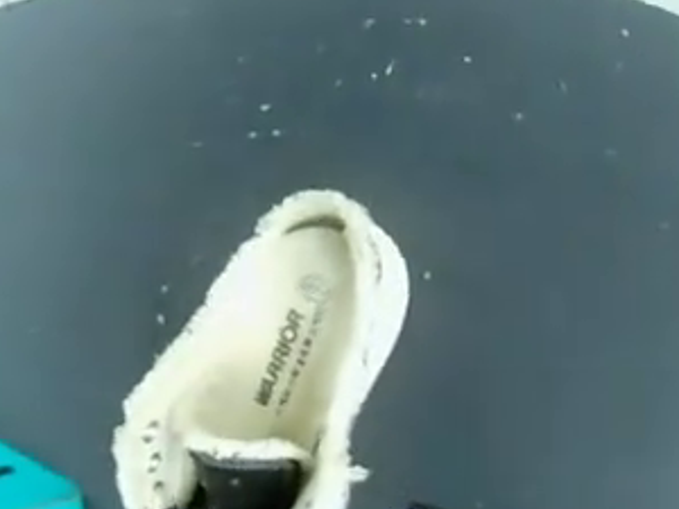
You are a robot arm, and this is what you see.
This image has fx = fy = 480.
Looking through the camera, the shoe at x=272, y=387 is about 22.5 cm away.
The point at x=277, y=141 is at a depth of 27.1 cm.
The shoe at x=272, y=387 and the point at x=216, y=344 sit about 4.3 cm from each other.
